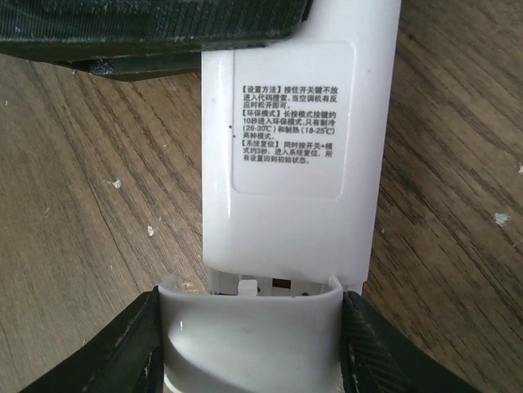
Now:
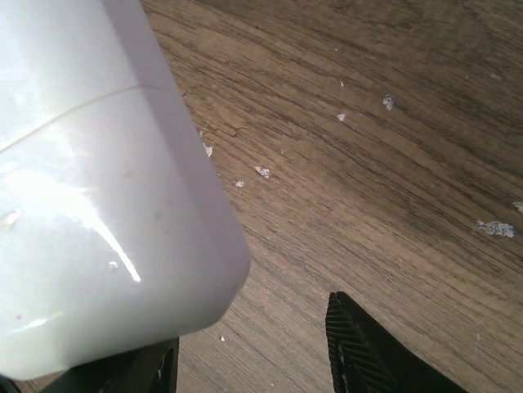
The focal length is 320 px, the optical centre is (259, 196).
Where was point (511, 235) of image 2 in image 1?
out of view
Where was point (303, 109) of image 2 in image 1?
[441, 182]
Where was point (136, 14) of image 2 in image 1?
moved
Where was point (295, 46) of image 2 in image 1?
[463, 85]
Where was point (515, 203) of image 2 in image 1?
out of view
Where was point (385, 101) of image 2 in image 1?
out of view
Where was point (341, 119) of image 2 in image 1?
[500, 221]
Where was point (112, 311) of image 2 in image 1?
moved
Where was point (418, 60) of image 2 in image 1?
out of view
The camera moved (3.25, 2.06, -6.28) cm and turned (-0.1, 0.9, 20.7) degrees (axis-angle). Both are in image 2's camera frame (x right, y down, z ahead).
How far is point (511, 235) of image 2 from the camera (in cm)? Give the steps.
Match in image 1: out of view, so can't triangulate
Estimated depth ≈ 14.4 cm
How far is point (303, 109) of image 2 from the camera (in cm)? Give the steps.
Match in image 1: (441, 182)
Lens distortion: small
Corrected for the turn = (441, 182) rotated by (0.1, -0.9, -20.7) degrees = (418, 120)
Disparity in x = 418 - 303 = 115 px
Pixels from centre = 418 - 259 = 159 px
Depth = (focal length * move right - pixels from centre * move ahead) / disparity = (320 * 3.25 - 159 * (-6.28)) / 115 = (1040 - (-998.52)) / 115 = 2038.52 / 115 = 17.7 cm
